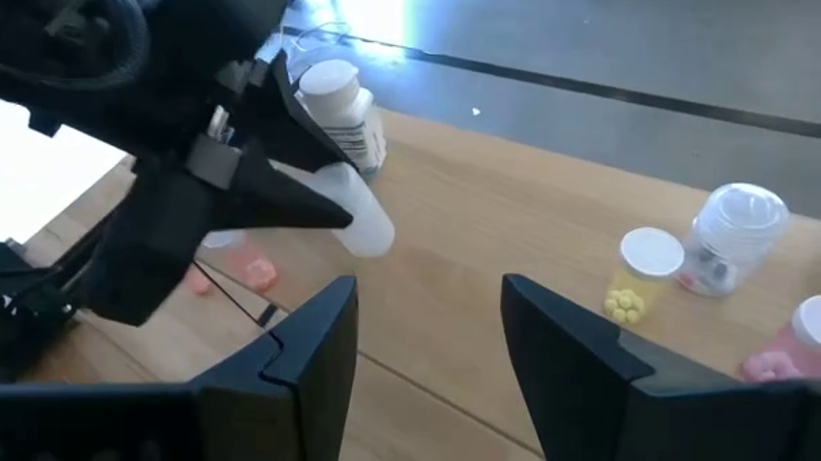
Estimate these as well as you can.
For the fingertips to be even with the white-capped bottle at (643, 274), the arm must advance 8.1 cm.
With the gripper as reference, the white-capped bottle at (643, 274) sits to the right.
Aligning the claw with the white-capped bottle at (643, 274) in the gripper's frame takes 10.2 cm to the right and 3.8 cm down.
